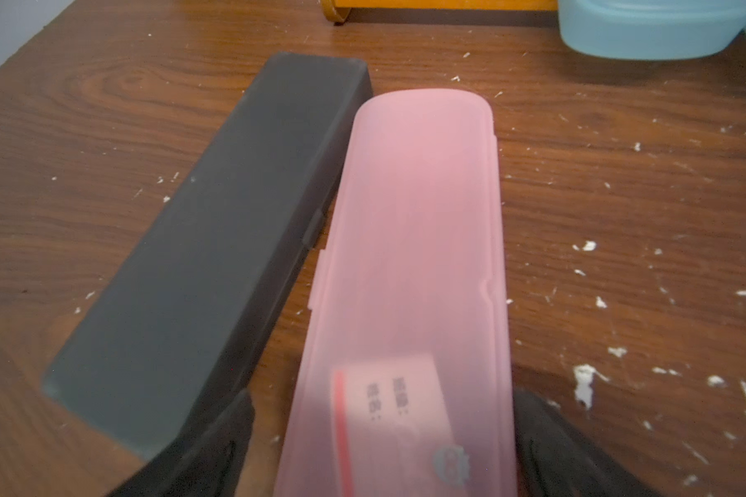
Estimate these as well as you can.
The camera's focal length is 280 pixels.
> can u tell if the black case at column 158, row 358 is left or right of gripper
left
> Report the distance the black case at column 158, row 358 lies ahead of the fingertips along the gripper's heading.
approximately 1.8 centimeters
